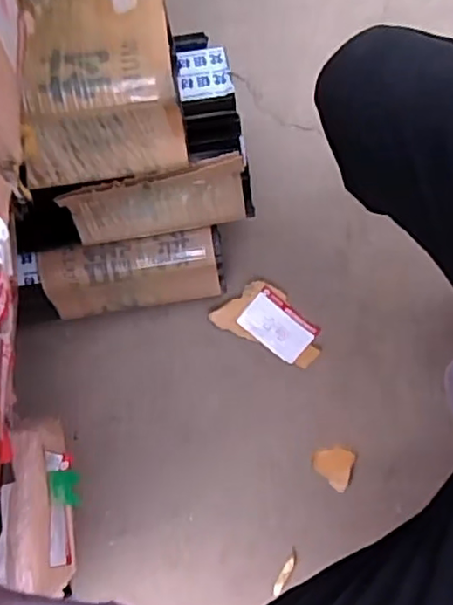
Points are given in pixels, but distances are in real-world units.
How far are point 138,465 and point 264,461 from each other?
0.154 m

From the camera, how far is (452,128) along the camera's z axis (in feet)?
1.748

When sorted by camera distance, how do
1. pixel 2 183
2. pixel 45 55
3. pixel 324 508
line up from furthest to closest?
pixel 324 508, pixel 45 55, pixel 2 183

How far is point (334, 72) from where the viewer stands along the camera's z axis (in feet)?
1.904

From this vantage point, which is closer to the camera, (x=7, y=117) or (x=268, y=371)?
(x=7, y=117)

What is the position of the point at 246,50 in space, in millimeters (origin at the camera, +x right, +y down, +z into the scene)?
(32, -383, 933)

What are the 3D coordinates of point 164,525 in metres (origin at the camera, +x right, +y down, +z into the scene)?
(-0.073, 0.264, 0.712)

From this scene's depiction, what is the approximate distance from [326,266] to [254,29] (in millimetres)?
423

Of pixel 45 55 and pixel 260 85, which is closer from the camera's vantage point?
pixel 45 55

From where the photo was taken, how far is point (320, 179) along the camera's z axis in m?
0.857

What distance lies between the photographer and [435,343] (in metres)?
0.758

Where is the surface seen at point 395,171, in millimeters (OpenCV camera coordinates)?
(164, -126, 576)

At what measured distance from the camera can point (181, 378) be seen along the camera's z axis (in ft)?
2.542

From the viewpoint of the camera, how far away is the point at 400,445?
28.66 inches

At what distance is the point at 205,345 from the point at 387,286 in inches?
9.98

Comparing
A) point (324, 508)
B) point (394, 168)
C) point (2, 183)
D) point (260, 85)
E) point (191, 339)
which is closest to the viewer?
point (2, 183)

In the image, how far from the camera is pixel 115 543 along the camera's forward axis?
70.1 centimetres

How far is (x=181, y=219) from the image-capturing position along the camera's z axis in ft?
2.218

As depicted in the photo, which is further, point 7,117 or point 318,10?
point 318,10

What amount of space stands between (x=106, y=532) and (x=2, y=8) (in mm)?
577

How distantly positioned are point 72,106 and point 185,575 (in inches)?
20.23

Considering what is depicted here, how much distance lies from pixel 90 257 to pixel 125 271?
1.66 inches

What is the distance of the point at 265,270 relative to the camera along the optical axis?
2.663ft
